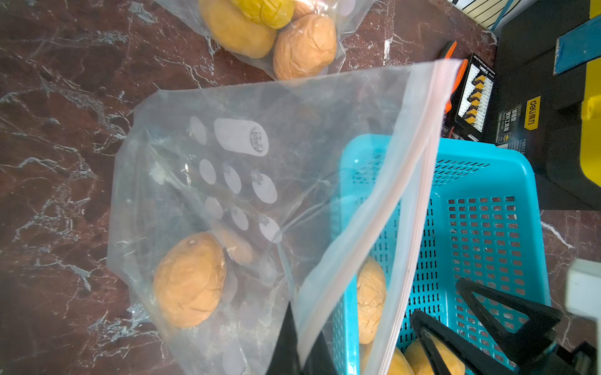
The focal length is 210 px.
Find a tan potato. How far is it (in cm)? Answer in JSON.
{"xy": [191, 270], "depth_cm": 18.0}
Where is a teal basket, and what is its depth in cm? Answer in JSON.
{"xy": [483, 233], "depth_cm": 29.3}
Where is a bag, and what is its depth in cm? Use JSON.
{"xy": [286, 37], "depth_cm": 23.4}
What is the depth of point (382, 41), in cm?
34.9
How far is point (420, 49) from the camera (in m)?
0.373
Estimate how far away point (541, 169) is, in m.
0.281
